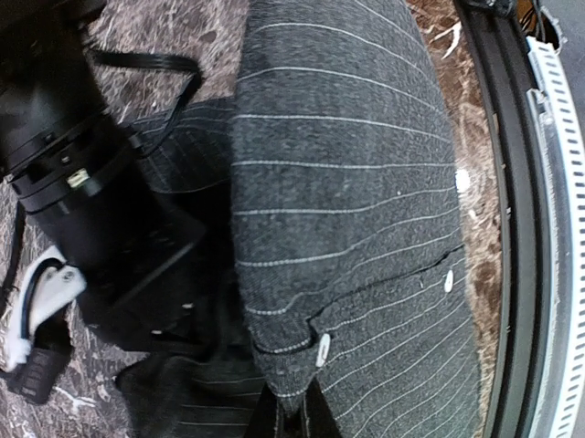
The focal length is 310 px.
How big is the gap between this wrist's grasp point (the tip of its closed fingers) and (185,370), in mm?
125

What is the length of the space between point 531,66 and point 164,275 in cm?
36.3

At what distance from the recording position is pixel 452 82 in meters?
0.225

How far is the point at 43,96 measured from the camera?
0.080 metres

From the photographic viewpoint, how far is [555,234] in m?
0.201

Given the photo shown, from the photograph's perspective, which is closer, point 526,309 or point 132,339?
point 132,339

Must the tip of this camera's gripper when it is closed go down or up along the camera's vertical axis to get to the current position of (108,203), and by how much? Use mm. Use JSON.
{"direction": "up", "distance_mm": 61}

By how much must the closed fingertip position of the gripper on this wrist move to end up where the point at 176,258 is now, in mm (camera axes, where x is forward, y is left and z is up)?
(23, 44, 39)

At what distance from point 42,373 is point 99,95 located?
13.2cm

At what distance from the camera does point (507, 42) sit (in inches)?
8.90

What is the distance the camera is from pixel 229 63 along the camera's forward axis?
23.9 cm

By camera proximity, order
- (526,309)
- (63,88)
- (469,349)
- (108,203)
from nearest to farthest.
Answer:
(63,88), (108,203), (469,349), (526,309)

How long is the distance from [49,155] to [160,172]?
0.129 meters

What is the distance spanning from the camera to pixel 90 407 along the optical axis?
0.212 metres

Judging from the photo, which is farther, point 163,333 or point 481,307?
point 481,307

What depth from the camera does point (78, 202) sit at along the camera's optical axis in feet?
0.331

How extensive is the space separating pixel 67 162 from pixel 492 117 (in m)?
0.295

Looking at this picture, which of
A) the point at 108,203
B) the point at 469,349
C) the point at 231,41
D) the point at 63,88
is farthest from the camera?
the point at 231,41

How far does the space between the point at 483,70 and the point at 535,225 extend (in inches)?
5.74

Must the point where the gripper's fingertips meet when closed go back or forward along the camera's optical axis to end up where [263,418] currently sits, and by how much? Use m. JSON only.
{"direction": "back", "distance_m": 0.027}

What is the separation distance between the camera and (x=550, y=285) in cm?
19.8

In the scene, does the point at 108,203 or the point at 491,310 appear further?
the point at 491,310

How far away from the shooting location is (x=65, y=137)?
0.090 metres

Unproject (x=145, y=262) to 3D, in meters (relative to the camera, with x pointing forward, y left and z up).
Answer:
(0.116, 0.055, -0.017)

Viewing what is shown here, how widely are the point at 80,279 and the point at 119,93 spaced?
20.3 centimetres

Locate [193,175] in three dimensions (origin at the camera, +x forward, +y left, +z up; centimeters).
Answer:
(21.3, 6.4, 3.1)

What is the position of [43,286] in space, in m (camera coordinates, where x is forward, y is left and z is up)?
(0.107, 0.106, -0.029)
